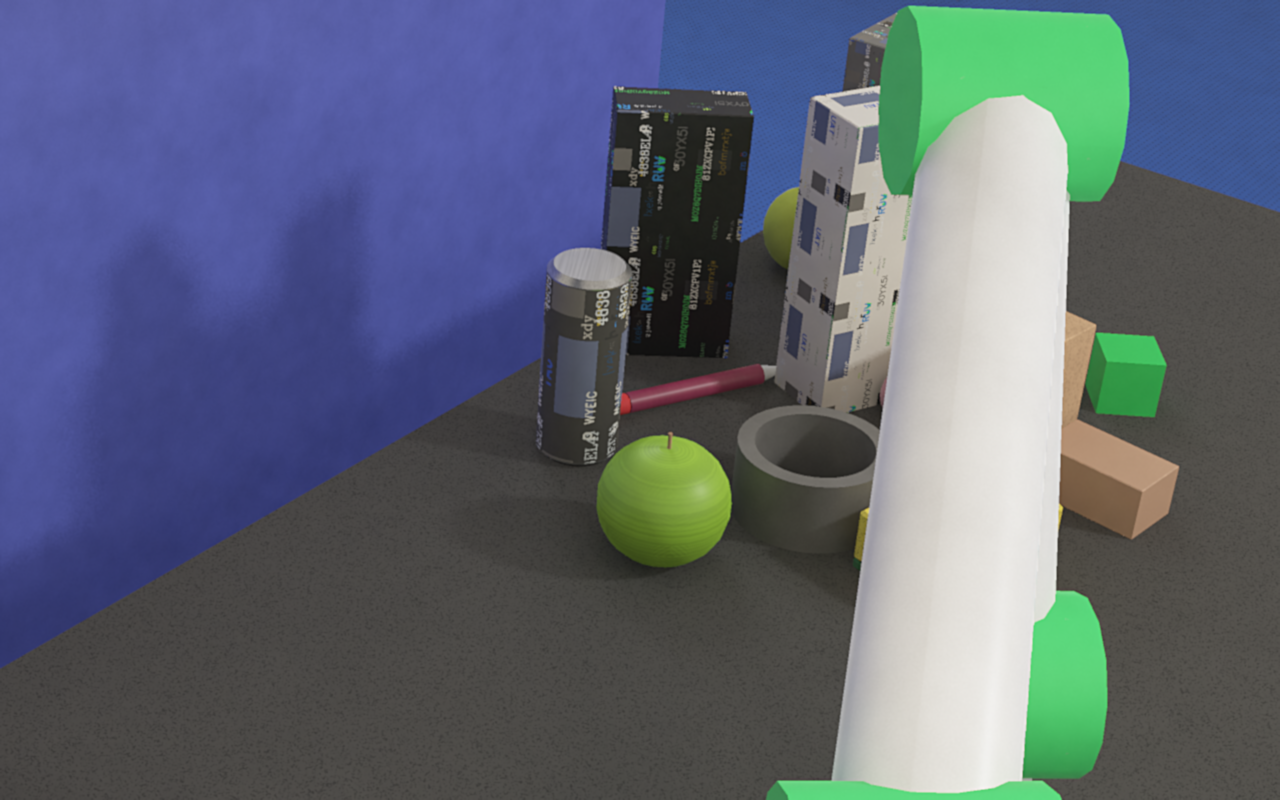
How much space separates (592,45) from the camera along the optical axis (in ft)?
6.718

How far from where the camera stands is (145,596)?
1221 mm

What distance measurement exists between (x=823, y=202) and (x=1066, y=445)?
0.221 meters

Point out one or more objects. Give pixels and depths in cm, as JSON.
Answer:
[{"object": "box", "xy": [678, 213], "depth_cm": 145.7}, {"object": "block", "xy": [1113, 480], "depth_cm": 134.7}]

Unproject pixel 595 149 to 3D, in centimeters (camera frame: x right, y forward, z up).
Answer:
(-4.4, 211.7, 24.7)

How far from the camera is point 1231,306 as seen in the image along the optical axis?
1.653m

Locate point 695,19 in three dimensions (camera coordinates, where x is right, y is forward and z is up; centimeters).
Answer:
(10.4, 400.3, 71.0)

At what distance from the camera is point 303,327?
183.5 centimetres

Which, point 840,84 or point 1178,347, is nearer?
point 1178,347

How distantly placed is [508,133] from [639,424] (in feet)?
2.054

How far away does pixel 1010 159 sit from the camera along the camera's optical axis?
2.828 feet

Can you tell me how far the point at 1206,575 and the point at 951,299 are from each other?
0.577 m

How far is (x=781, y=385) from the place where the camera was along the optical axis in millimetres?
1485

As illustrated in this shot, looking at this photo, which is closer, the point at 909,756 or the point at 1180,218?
the point at 909,756

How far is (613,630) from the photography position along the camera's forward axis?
4.028 ft

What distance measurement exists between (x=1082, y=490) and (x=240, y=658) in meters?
0.542

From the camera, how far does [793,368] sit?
57.76 inches
